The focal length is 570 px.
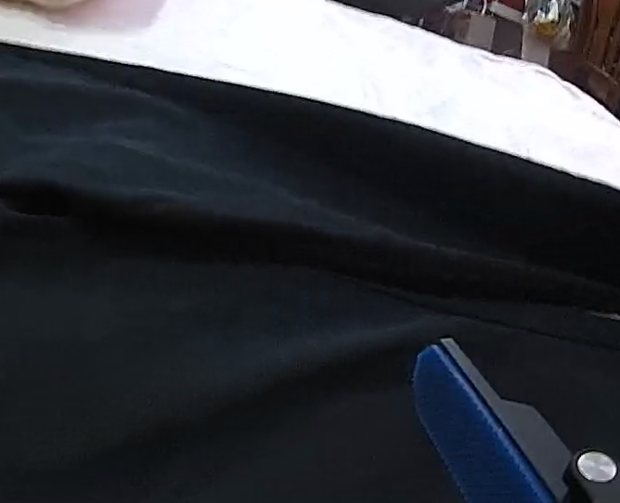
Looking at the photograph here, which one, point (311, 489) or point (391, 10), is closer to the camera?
point (311, 489)

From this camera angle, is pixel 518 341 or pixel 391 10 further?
pixel 391 10

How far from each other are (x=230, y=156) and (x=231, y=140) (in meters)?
0.03

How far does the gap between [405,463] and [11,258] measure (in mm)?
187

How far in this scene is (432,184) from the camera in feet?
1.30

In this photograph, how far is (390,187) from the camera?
0.40 m

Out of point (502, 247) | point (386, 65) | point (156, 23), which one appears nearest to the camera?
point (502, 247)

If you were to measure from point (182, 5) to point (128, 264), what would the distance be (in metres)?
0.63

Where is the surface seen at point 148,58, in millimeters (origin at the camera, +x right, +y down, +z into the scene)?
(-158, -192, 530)

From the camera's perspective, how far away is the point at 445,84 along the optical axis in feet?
2.87

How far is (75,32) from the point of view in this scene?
522 millimetres

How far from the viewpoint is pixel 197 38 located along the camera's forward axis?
0.64m

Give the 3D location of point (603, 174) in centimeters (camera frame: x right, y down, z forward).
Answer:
(45.3, -10.1, 78.2)

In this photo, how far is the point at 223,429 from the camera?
0.20 m

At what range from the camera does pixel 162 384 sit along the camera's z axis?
20.3cm

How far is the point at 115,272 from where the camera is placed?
9.70 inches

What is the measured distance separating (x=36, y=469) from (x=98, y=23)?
1.799ft

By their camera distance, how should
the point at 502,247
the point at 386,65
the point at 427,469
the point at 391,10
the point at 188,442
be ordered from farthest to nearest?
1. the point at 391,10
2. the point at 386,65
3. the point at 502,247
4. the point at 427,469
5. the point at 188,442

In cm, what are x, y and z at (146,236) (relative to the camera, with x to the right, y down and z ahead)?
(-7.9, -0.7, 26.9)

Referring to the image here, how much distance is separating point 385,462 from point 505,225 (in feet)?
0.77

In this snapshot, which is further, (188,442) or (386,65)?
(386,65)

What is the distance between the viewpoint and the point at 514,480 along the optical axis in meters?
0.08

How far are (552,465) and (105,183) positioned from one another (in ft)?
0.80
